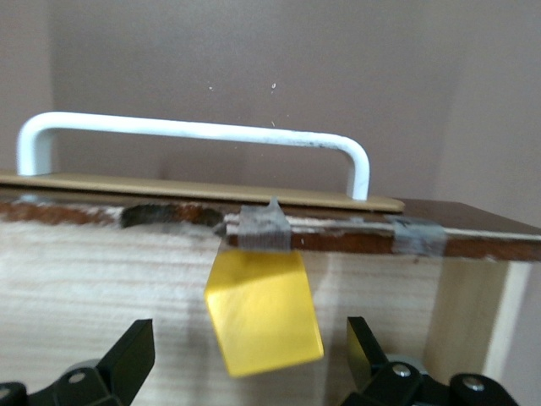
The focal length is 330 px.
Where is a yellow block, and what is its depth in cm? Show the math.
Pixel: (258, 296)
Edges: (211, 319), (311, 296)
Apparent size = √((311 - 211)² + (319 - 296)²) = 103 px
Physical size ≈ 4.6 cm
Depth = focal length · physical size / apparent size = 330 · 4.6 / 103 = 14.7 cm
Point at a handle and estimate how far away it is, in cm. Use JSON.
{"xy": [35, 144], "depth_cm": 15.0}
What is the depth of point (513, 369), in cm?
37.6
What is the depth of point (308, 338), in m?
0.15
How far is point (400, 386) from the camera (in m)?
0.10
